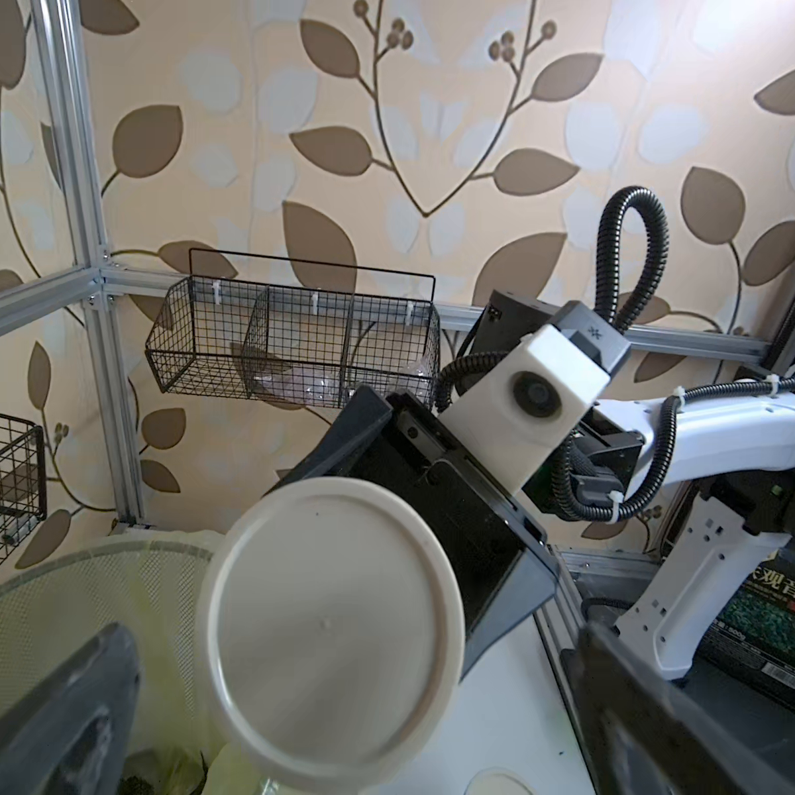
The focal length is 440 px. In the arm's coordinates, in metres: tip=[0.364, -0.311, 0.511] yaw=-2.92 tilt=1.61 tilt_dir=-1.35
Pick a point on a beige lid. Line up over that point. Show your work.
Beige lid: pixel (328, 600)
Spot straight below the gripper: (346, 783)
Offset right in the picture ≈ -0.007 m
Offset up in the picture ≈ 0.032 m
Picture right, in the arm's axes = (cos(yaw), sin(yaw)) = (cos(-2.92), sin(-2.92)) = (-0.976, -0.220)
Picture up, in the arm's axes = (-sin(yaw), cos(yaw)) = (0.220, -0.976)
Move = offset right * picture right + offset up * picture up = -0.007 * (-0.976, -0.220) + 0.032 * (0.220, -0.976) = (0.014, -0.030) m
New position = tip + move = (0.364, -0.311) + (0.014, -0.030) = (0.378, -0.341) m
Distance to move = sqrt(0.014^2 + (-0.030)^2) = 0.033 m
Lined up before moving (within 0.02 m)? 0.033 >= 0.02, so no
